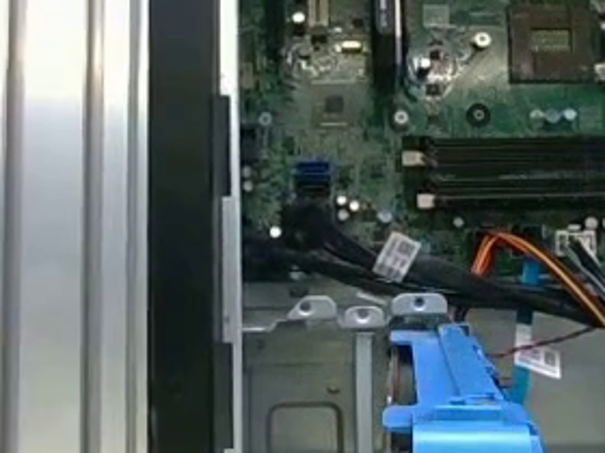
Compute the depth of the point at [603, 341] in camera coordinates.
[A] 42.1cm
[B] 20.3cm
A

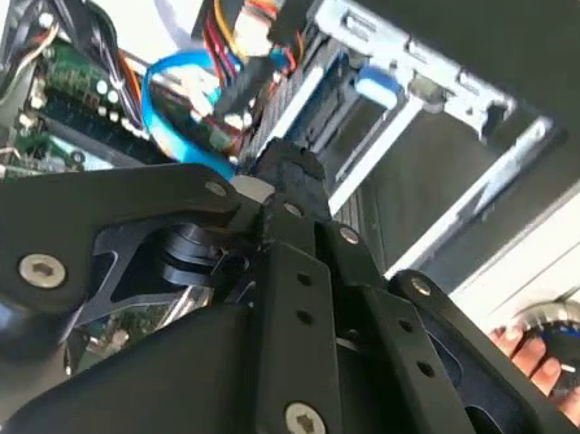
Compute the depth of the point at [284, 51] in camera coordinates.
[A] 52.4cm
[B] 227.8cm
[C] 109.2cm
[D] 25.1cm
D

